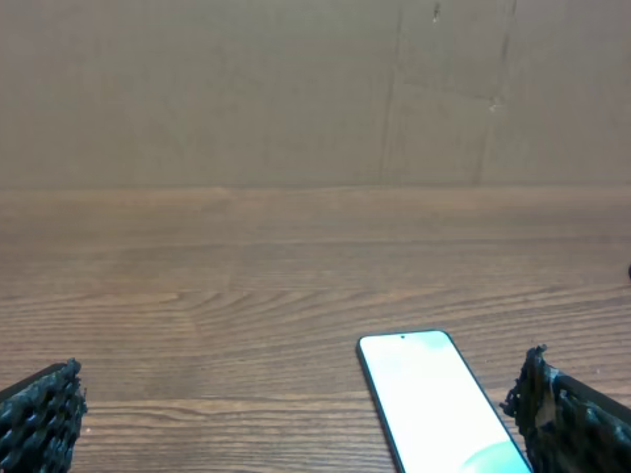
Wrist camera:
Query: Work out how far left or right the phone at <447, 434> is from the claw. In inches, please. Format: JSON Use signs: + is left.
Result: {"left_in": -4.0}
Query: Estimate how far from the lens the phone at <447, 434> is. In inches, please. Format: JSON
Result: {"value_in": 10.4}
Query: Where does the phone at <447, 434> lie vertically with respect to the gripper's line of approach, according to the wrist camera in inches? Format: JSON Positive means down.
Result: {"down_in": 6.0}
